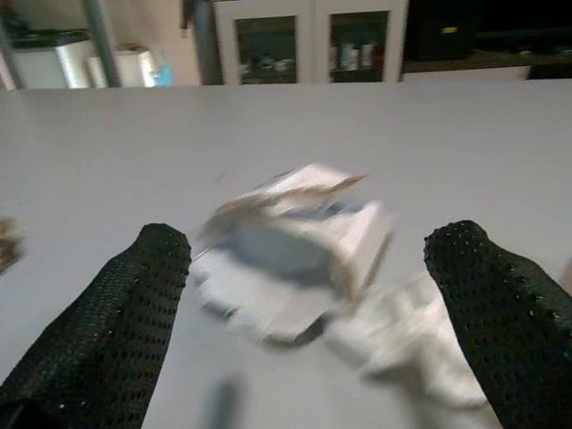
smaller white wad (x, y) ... (x=410, y=345)
